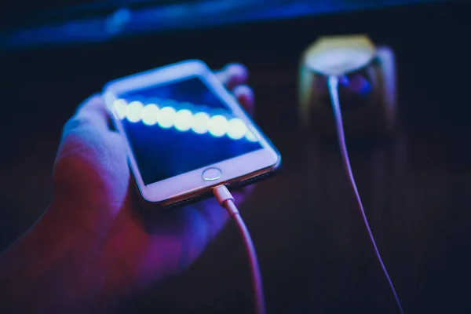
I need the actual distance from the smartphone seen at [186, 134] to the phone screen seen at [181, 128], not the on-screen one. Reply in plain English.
The actual distance between the smartphone seen at [186, 134] and the phone screen seen at [181, 128] is close to 7 mm.

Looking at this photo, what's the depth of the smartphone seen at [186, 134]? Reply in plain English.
From the lens, the smartphone seen at [186, 134] is about 368 mm away.

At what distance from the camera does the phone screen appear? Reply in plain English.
The distance between the lens and the phone screen is 373 mm.

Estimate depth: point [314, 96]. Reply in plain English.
By my estimate, point [314, 96] is 372 mm from the camera.

